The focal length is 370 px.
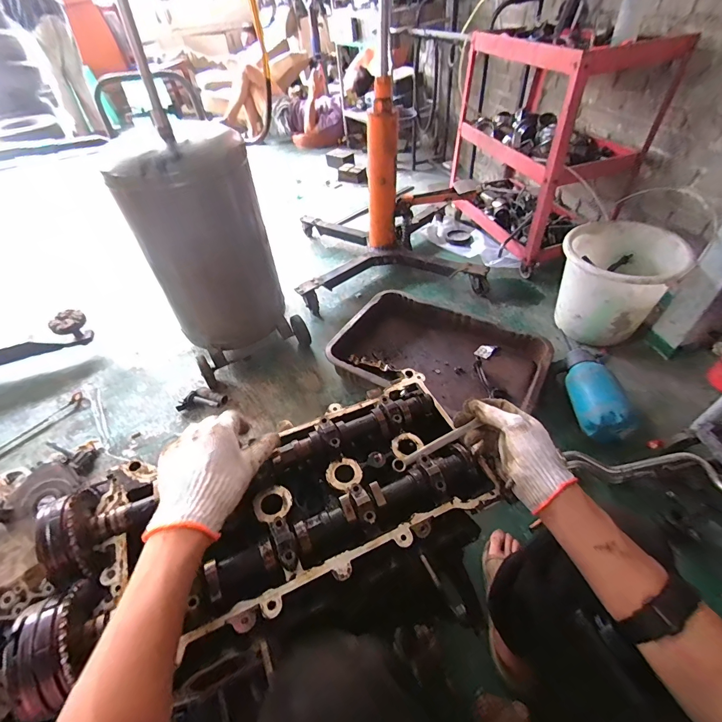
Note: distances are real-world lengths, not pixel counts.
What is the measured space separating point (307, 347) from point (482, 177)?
1.894 meters

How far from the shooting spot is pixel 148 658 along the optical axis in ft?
0.772

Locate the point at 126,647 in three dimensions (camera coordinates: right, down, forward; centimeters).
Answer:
(-15.0, 18.3, 23.3)

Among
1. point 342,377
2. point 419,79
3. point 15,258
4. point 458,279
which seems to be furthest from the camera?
point 419,79

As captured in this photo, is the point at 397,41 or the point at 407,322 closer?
the point at 407,322

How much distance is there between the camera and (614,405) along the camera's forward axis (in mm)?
1009

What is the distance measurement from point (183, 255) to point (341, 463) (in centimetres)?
88.6

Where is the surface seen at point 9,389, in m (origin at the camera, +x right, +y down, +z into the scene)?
(-1.246, 0.100, 1.298)

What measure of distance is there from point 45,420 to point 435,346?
52.47 inches

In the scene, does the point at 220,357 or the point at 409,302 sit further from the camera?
the point at 409,302

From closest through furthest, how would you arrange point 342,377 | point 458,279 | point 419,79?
point 342,377
point 458,279
point 419,79

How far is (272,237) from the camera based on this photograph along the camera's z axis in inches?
91.98

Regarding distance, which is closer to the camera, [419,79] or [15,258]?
[15,258]

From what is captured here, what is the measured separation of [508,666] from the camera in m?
0.676

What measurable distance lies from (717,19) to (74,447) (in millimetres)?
2335

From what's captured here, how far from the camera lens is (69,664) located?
0.904 feet

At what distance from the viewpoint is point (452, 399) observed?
3.816ft

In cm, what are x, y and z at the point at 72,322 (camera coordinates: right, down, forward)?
(-102.3, -13.6, 129.6)

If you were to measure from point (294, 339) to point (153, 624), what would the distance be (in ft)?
3.912

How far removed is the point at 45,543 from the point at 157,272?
922mm

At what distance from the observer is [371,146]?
1.383 meters

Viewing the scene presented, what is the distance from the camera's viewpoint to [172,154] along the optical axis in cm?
93.4

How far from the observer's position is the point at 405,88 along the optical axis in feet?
7.540
